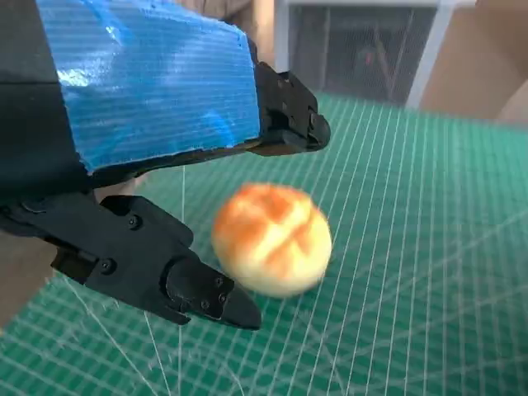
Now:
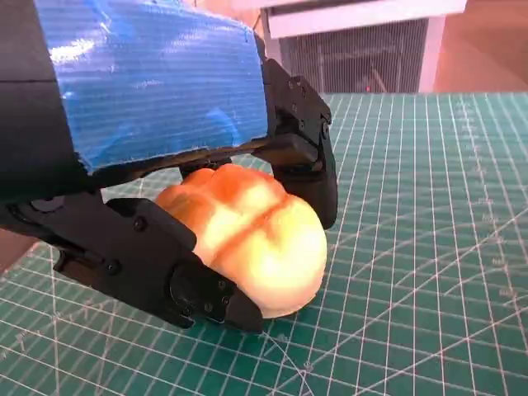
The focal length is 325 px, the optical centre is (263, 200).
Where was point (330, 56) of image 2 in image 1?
[336, 21]
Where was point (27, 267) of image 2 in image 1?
hidden
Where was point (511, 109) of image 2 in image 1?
[491, 142]
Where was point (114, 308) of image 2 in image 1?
hidden
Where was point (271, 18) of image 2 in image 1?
out of view
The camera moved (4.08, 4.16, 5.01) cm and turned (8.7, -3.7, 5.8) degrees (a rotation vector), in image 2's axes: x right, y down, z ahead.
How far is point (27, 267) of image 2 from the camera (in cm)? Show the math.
Match in image 1: hidden, so can't triangulate
Depth ≈ 19.5 cm
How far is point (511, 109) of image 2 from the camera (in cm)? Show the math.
Match in image 1: (491, 142)
Lens distortion: small
Without the rotation = (491, 142) rotated by (-8.7, 3.7, -5.8) degrees = (514, 166)
Shift in y = 166 − 109 = 57 px
Pixels from centre = 166 − 200 = -34 px
Depth = (focal length × move down − pixels from centre × move ahead) / shift = (325 × 4.16 − (-34) × 5.01) / 57 = (1352 − (-170.34)) / 57 = 1522.34 / 57 = 26.7 cm
